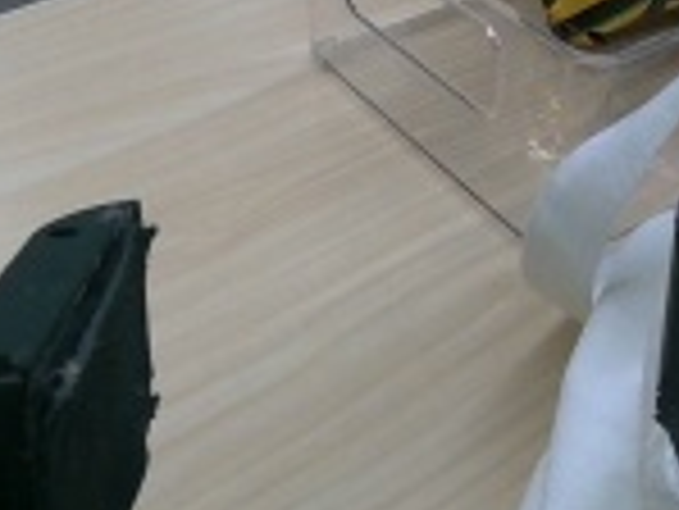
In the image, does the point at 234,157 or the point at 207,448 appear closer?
the point at 207,448

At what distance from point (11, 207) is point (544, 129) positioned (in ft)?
0.58

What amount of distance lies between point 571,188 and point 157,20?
249 millimetres

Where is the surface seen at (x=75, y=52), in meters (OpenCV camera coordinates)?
(-0.109, -0.084, 0.402)

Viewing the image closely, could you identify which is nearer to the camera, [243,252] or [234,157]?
[243,252]

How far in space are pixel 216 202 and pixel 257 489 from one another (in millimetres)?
112

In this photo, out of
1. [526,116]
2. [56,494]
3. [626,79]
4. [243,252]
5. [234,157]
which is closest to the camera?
[56,494]

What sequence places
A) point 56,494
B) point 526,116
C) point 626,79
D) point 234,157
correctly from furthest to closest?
point 234,157 → point 526,116 → point 626,79 → point 56,494

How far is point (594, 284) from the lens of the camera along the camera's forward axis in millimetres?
234

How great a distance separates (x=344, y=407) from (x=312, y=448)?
16 millimetres

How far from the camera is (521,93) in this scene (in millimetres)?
283

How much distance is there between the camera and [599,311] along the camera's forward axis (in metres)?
0.22

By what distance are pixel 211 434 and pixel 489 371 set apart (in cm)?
8.0

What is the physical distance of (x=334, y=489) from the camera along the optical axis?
25.5 cm

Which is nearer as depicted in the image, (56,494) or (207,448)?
(56,494)

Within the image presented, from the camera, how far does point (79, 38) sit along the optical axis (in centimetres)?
41.0

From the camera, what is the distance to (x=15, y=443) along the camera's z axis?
70 mm

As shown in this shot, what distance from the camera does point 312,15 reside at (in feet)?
1.26

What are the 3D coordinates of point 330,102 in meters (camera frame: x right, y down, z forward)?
(-0.004, -0.058, 0.375)

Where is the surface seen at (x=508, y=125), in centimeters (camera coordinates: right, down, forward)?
(5.1, -3.9, 29.8)

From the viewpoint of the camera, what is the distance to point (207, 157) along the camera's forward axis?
351mm

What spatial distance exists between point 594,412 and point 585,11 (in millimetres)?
231

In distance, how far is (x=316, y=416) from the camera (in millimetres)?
272
